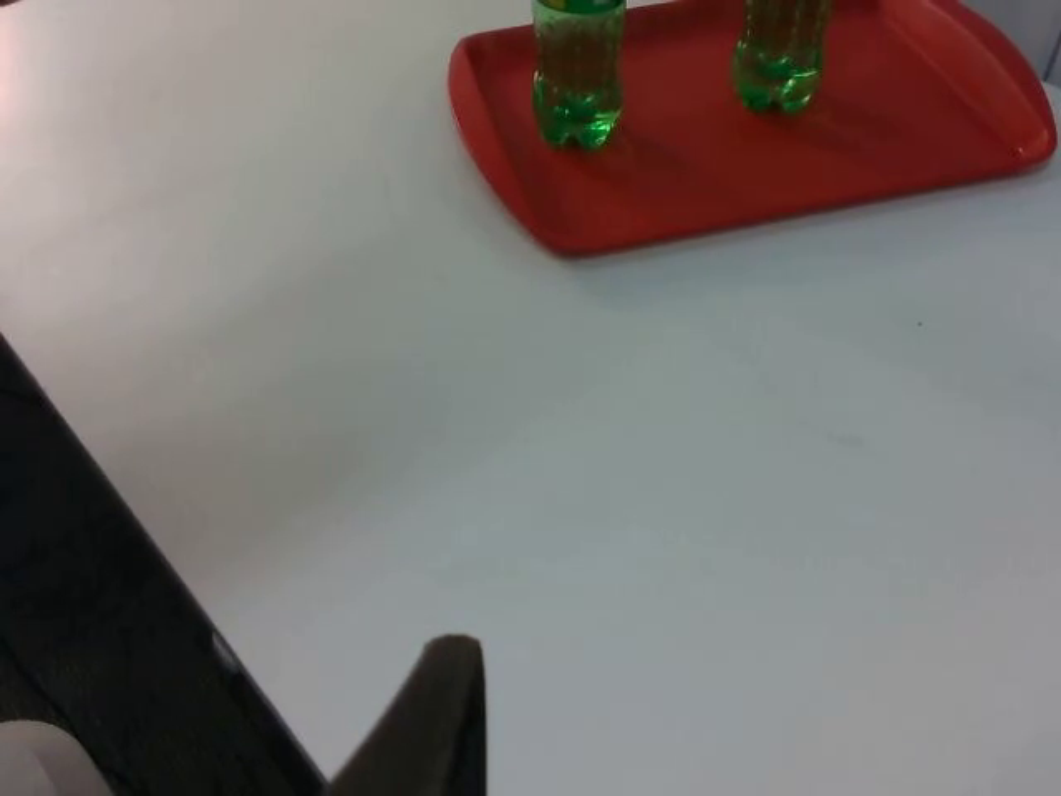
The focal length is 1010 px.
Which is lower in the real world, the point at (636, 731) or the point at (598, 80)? point at (636, 731)
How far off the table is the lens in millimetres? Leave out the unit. 386
